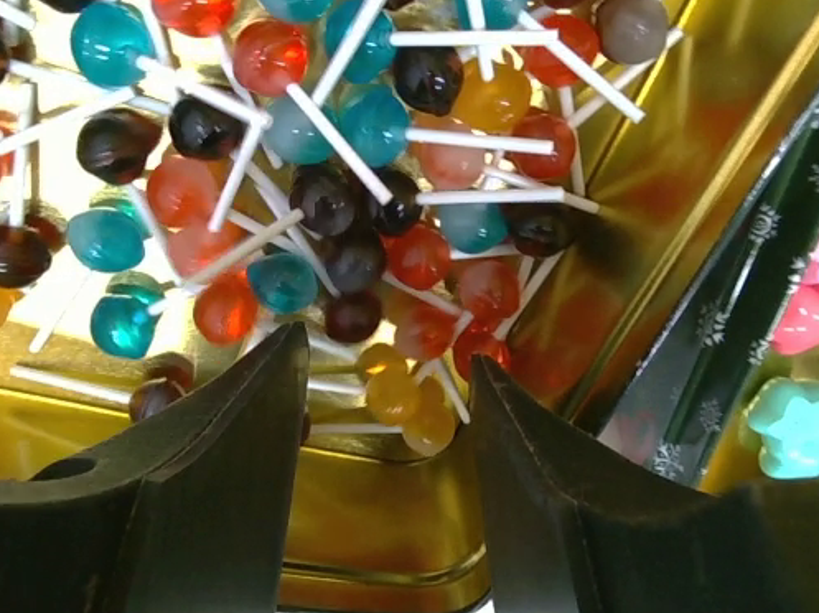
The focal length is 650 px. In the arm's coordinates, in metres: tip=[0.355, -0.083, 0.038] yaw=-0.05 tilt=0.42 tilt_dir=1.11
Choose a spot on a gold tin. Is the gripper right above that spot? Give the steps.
Gold tin: pixel (384, 528)
Spot straight below the gripper: (375, 344)
Gap right in the picture: about -0.001 m
Gap up in the picture: about -0.045 m
Picture right, in the arm's axes = (cos(yaw), sin(yaw)) = (cos(-0.05), sin(-0.05)) = (0.999, -0.050)
Picture up, in the arm's axes = (-sin(yaw), cos(yaw)) = (0.050, 0.999)
Move = gap right * picture right + gap up * picture up = -0.001 * (0.999, -0.050) + (-0.045) * (0.050, 0.999) = (-0.003, -0.045) m
Goal = tip + move = (0.355, -0.083) + (-0.003, -0.045) = (0.352, -0.128) m
Distance to move = sqrt((-0.003)^2 + (-0.045)^2) = 0.045 m
Lined up (within 0.02 m)? 0.045 >= 0.02, so no
